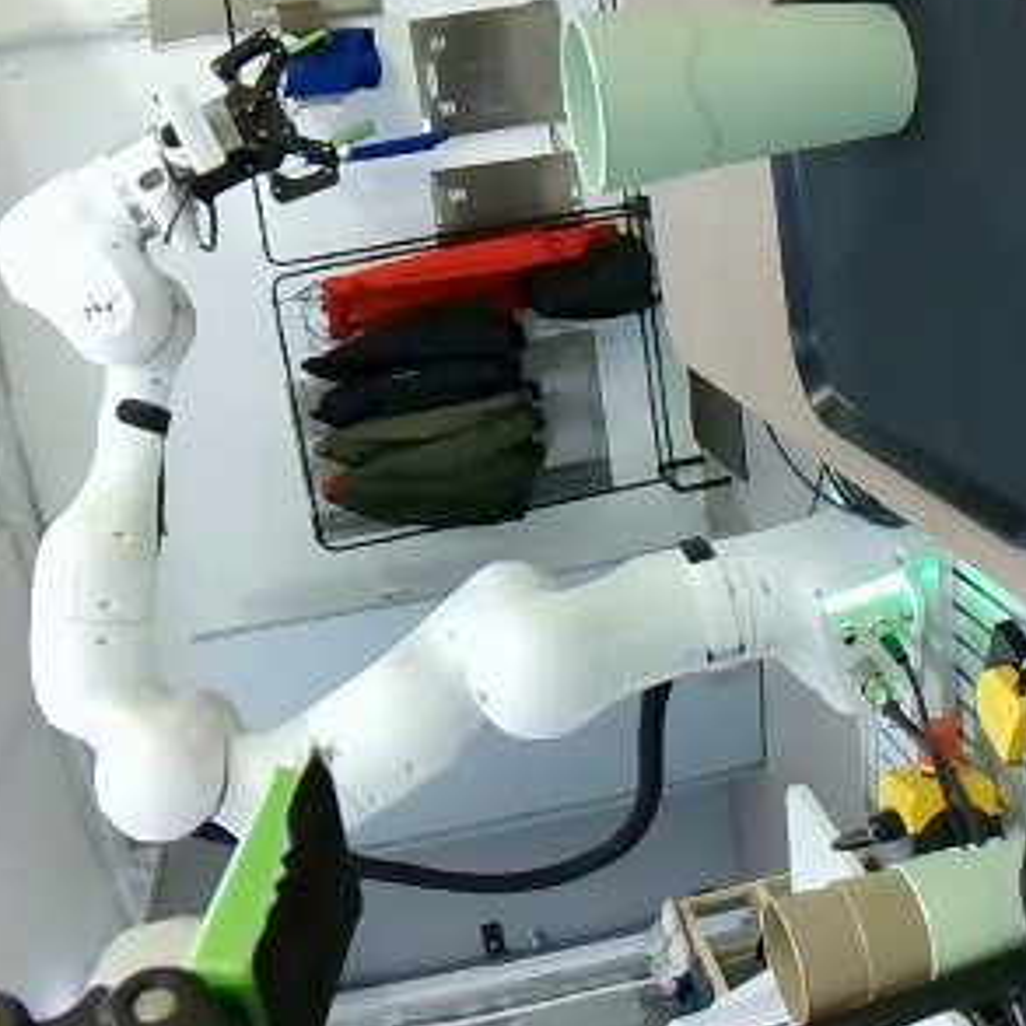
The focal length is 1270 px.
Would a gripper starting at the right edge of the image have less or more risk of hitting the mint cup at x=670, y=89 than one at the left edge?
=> More
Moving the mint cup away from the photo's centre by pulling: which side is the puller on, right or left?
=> Right
